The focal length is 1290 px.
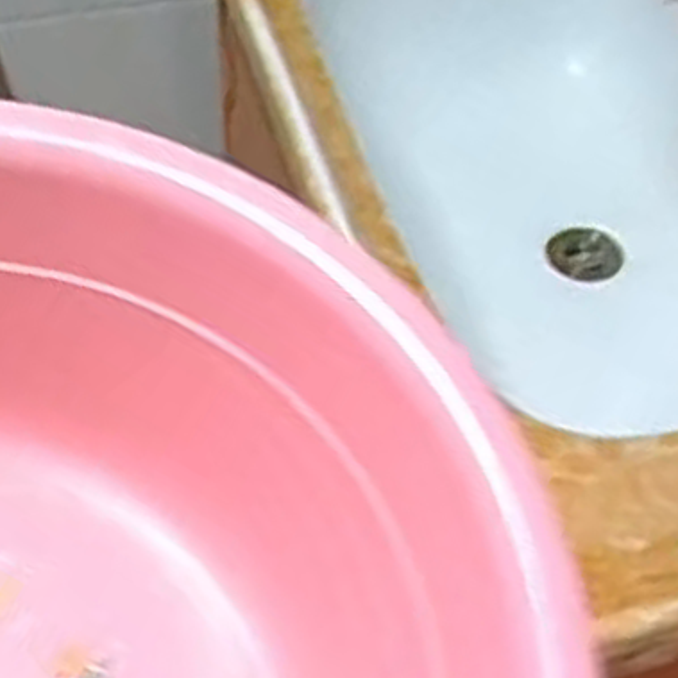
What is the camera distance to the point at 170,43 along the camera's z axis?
1.378 m

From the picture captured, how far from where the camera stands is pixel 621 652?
0.644m

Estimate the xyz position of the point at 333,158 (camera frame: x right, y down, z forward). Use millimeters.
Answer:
(-4, -125, 892)

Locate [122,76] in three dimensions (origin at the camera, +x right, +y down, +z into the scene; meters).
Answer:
(-0.232, -0.283, 1.385)

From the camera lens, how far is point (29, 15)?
131.8 centimetres

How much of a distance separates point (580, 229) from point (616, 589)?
47.6 centimetres

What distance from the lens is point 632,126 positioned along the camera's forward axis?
3.650 ft

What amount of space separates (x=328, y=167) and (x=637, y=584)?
13.97 inches

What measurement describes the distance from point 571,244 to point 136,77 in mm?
540

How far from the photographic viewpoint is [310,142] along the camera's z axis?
2.919 ft

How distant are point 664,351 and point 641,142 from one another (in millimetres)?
183

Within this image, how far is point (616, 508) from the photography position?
0.742 meters

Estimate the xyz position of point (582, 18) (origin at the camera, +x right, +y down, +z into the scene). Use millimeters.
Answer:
(216, -284, 1126)

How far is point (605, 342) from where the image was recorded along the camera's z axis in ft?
3.746

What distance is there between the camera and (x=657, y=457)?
2.499ft

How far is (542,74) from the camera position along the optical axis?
3.801ft
